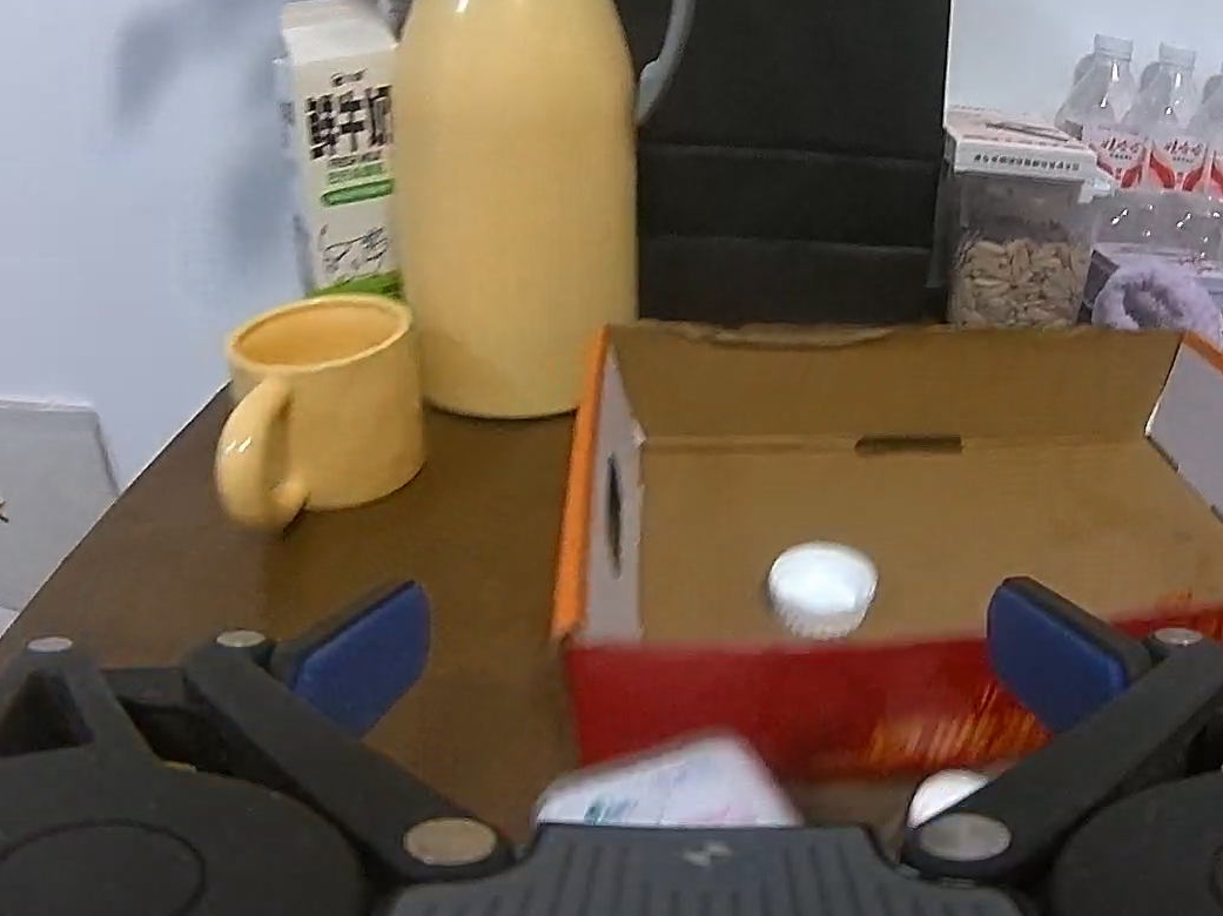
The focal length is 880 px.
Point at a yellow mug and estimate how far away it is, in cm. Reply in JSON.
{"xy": [329, 409], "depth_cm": 37.0}
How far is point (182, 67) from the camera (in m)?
0.64
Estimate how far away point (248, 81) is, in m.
0.65
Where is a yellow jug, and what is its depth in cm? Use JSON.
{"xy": [517, 150], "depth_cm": 42.5}
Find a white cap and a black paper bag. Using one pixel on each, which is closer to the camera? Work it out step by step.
White cap: at (822, 585), depth ≈ 32.7 cm
Black paper bag: at (799, 92), depth ≈ 55.7 cm
Comparison: 32.7 < 55.7
Closer: white cap
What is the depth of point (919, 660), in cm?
22.7
